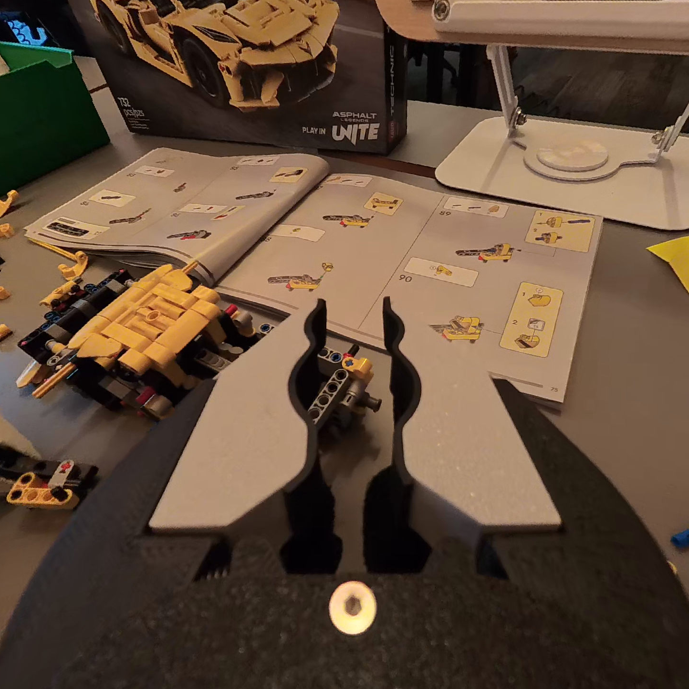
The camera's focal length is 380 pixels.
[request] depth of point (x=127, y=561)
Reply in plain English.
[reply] Maybe 6.0 centimeters.
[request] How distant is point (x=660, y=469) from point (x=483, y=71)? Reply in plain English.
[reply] 206.8 centimeters or so.
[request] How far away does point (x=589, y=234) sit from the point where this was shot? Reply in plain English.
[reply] The camera is 29.3 centimeters from point (x=589, y=234).
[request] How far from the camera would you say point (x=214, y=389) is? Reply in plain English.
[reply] 9.3 centimeters, roughly.
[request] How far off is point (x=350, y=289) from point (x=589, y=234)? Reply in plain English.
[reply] 19.3 centimeters or so.
